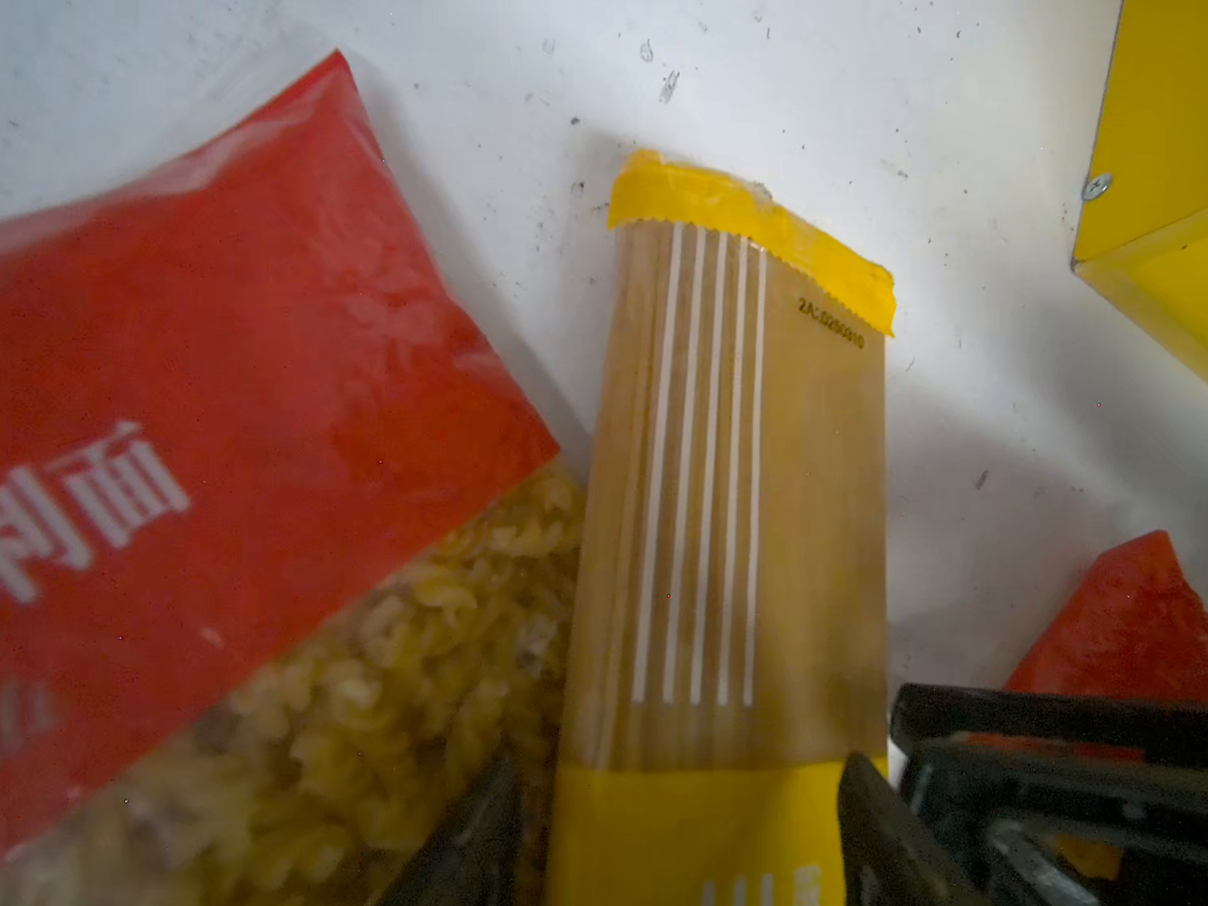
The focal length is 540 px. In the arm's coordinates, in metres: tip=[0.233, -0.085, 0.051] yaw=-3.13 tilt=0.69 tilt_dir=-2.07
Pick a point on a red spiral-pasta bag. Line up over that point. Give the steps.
Red spiral-pasta bag: pixel (199, 375)
Going straight down, the gripper lands at: (669, 781)
Gap right in the picture ≈ -0.070 m
Gap up in the picture ≈ 0.061 m
Picture right, in the arm's axes = (cos(yaw), sin(yaw)) = (cos(-3.13), sin(-3.13)) = (-1.000, -0.012)
Picture up, in the arm's axes = (-sin(yaw), cos(yaw)) = (0.012, -1.000)
Move = gap right × picture right + gap up × picture up = -0.070 × (-1.000, -0.012) + 0.061 × (0.012, -1.000) = (0.071, -0.060) m
New position = tip + move = (0.233, -0.085) + (0.071, -0.060) = (0.304, -0.145) m
Length of the move = √(0.071² + (-0.060)²) = 0.093 m
Lined up before the move (within 0.02 m)? 0.093 ≥ 0.02, so no
